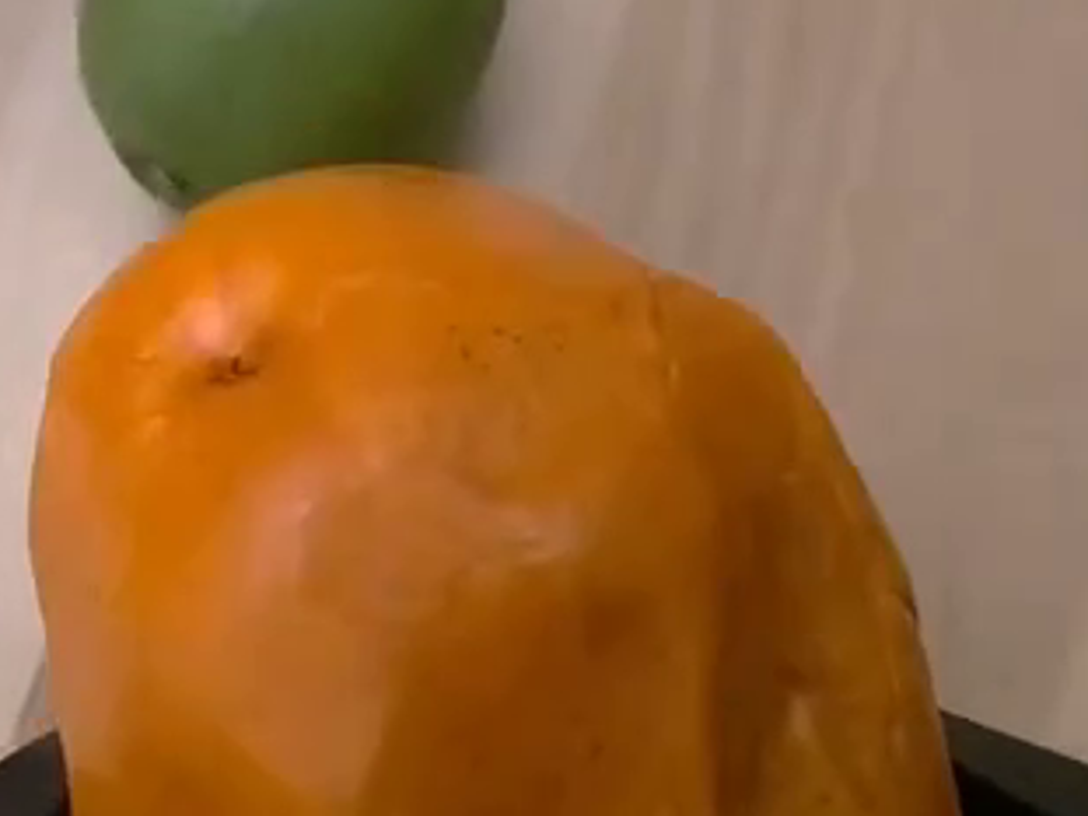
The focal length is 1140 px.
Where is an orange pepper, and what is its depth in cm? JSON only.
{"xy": [488, 677], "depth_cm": 6.1}
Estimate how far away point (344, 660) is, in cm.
6.0
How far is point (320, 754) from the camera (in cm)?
6.0
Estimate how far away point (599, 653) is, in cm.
6.2
